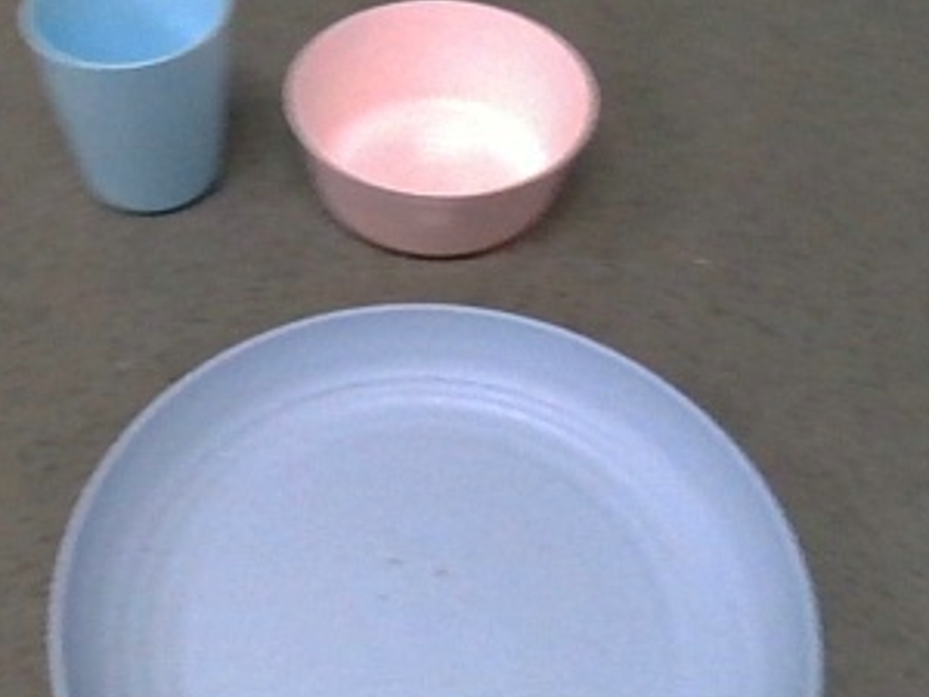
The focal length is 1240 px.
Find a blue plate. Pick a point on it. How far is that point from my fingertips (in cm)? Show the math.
Where the fingertips would meet: at (401, 688), depth ≈ 10.0 cm
Blue plate: at (435, 639), depth ≈ 37.6 cm
Forward = object depth − fingertip depth = 37.6 − 10.0 = 27.6 cm
Right of the fingertips ≈ 3.2 cm
Down from the fingertips ≈ 4.7 cm
Straight-line distance = √(forward² + right² + down²) = √(27.6² + 3.2² + 4.7²) = 28.2 cm
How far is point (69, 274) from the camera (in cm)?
48.8
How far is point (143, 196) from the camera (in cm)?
49.4
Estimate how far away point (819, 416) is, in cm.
43.3
